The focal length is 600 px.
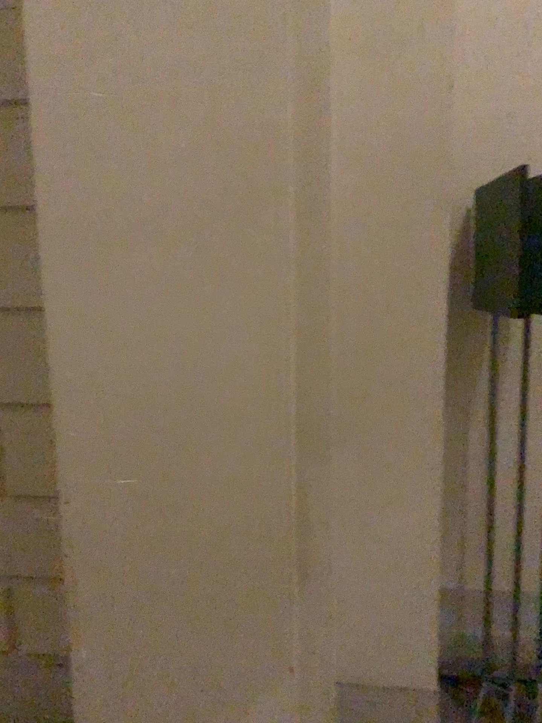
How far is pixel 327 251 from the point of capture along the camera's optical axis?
1.34 meters

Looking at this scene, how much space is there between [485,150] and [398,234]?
729 mm

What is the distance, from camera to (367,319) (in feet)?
5.34

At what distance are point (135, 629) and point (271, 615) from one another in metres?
0.34

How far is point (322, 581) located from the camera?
1438 millimetres

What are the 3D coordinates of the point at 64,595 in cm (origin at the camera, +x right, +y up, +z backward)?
(-64, -75, -186)

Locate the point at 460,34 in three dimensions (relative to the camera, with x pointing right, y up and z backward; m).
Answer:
(0.62, 1.05, -1.96)

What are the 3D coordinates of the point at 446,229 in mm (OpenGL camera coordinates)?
(477, 338, -1623)

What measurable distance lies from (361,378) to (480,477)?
34.7 inches

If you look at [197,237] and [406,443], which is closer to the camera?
[197,237]

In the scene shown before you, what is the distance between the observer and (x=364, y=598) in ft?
5.73

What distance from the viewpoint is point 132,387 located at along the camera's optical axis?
4.52 ft

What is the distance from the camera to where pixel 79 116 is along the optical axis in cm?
131

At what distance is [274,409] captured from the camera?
4.41 ft

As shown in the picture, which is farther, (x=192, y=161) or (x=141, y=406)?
(x=141, y=406)

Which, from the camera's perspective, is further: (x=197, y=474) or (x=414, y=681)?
(x=414, y=681)

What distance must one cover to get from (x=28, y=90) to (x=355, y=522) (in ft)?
4.52

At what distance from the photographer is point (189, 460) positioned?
1.39 meters

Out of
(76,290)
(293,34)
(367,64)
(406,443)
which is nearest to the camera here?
(293,34)

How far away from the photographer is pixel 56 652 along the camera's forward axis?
1.89 m

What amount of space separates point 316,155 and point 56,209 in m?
0.59

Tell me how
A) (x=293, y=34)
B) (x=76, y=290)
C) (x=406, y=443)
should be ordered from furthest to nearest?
(x=406, y=443) → (x=76, y=290) → (x=293, y=34)

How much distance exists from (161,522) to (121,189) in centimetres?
77
